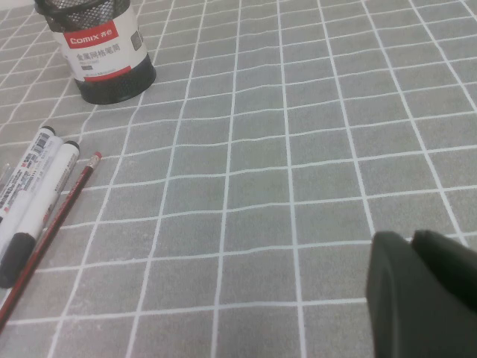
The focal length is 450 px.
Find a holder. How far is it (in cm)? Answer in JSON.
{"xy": [104, 53], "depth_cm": 43.8}
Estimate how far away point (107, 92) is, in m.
0.464
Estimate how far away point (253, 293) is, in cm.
26.7
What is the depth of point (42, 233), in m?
0.340
